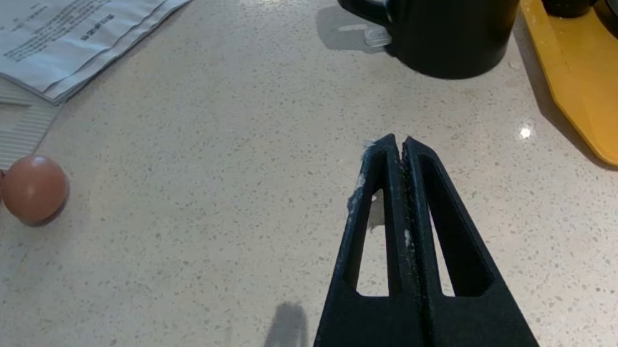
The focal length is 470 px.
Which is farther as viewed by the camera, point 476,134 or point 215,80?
point 215,80

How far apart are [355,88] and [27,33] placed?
38.6 cm

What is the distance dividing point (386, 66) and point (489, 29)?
114mm

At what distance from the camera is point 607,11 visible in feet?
1.68

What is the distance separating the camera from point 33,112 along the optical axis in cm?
50.0

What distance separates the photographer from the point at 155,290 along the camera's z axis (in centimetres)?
38.6

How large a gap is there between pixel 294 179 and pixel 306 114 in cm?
7.8

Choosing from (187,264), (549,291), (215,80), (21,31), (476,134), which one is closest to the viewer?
(549,291)

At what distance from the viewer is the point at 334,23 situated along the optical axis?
0.55 m

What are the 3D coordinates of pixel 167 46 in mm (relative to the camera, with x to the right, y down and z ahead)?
(-159, -145, 542)

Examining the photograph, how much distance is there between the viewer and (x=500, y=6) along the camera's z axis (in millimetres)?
418

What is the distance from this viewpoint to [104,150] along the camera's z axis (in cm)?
46.9

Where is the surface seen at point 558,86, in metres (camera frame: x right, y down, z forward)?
(0.245, -0.085, 0.431)

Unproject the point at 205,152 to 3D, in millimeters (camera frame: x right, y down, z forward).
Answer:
(-98, -21, 457)

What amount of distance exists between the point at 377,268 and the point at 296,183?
0.377 feet

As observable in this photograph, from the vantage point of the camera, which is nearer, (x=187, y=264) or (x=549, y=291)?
(x=549, y=291)

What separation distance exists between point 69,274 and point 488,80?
43.5 cm

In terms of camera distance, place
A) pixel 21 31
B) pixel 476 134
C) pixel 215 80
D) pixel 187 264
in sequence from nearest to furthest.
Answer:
pixel 187 264, pixel 476 134, pixel 215 80, pixel 21 31

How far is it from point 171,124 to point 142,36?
0.14 metres

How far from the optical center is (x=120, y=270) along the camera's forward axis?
1.309ft

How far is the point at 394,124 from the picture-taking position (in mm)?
456

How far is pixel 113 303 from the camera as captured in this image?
1.259 feet

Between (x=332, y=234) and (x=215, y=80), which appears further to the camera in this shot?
(x=215, y=80)
